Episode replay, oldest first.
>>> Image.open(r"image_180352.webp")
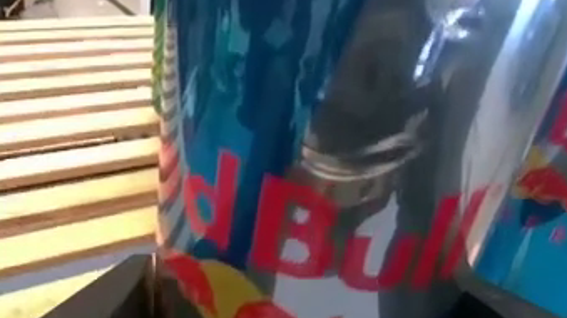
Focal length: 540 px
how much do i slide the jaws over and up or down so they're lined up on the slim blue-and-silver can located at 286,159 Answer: Left: 0.006 m / up: 0.036 m.
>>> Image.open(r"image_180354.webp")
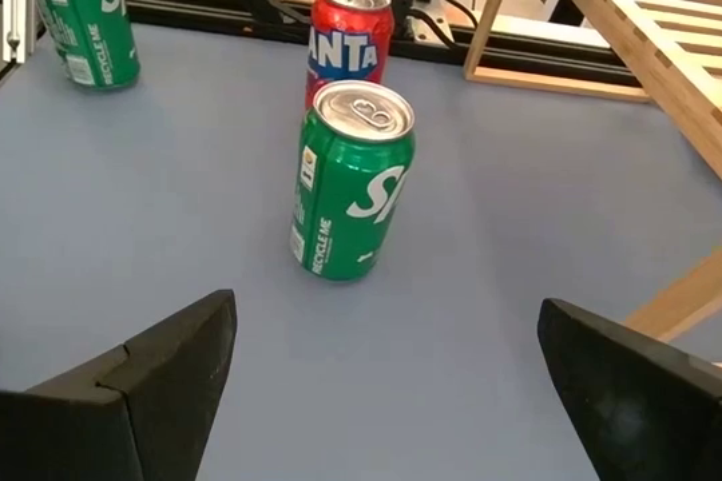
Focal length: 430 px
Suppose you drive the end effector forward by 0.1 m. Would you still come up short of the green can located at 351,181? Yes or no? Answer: Yes.
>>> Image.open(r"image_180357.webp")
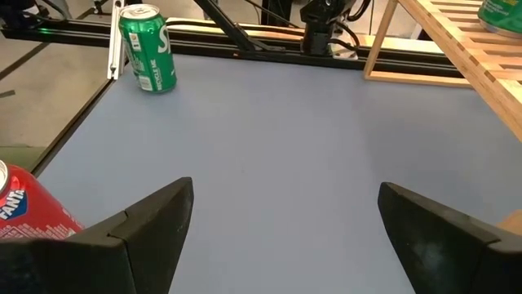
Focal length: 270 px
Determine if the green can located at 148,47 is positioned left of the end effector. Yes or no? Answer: Yes.
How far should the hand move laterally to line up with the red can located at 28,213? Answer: Left: 0.175 m.
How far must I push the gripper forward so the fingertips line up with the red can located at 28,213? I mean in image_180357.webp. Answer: ~0.059 m.
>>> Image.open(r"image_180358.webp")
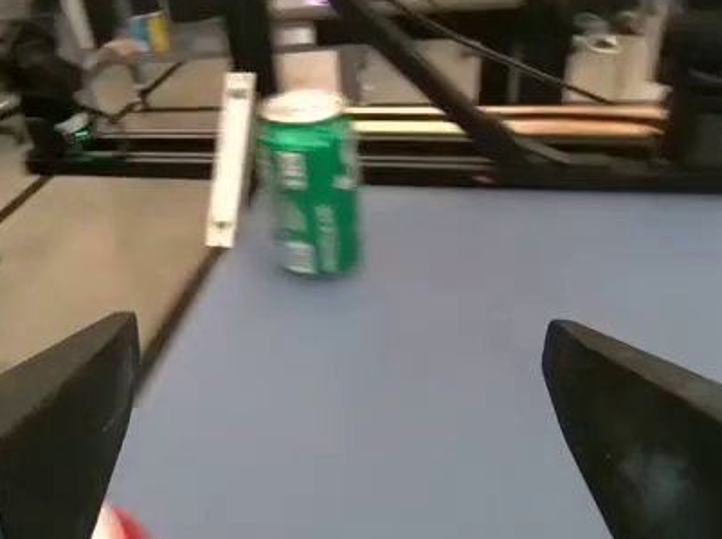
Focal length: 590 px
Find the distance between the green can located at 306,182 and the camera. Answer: ~0.374 m.
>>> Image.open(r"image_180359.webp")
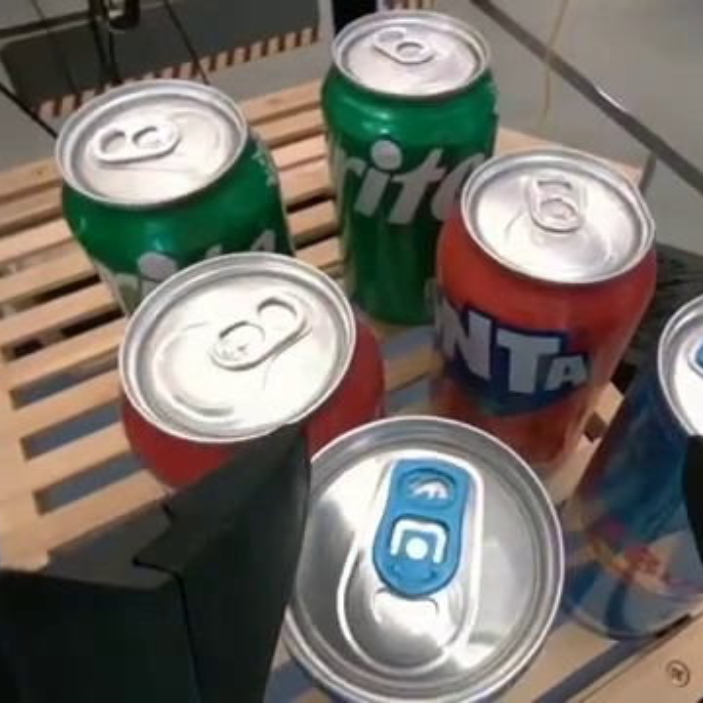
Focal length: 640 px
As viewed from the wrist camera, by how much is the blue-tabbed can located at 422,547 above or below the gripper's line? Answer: Down: 0.014 m.
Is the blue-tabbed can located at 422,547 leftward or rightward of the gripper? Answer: Left.
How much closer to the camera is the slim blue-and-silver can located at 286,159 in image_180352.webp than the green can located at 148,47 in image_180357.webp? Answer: 0.313 m.
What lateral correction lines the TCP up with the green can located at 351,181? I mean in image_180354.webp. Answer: Left: 0.011 m.
